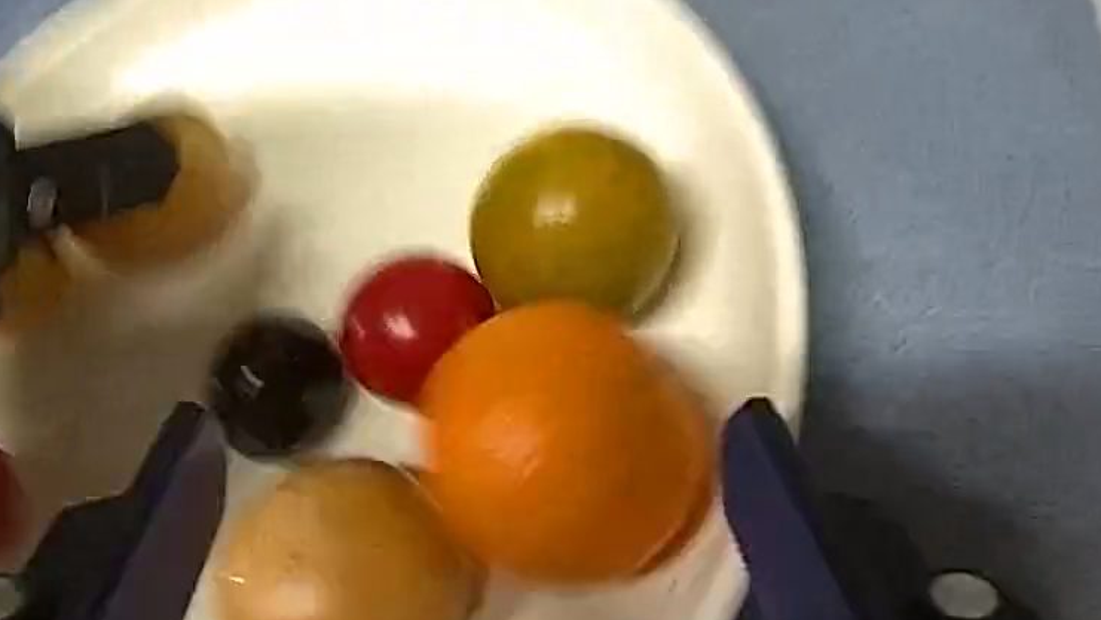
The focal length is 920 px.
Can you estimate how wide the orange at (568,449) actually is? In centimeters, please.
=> 4.2 cm.
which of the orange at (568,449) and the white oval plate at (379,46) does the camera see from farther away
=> The white oval plate.
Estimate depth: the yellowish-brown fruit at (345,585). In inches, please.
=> 5.4 in.
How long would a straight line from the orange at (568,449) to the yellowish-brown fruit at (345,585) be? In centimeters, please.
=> 4.4 cm.
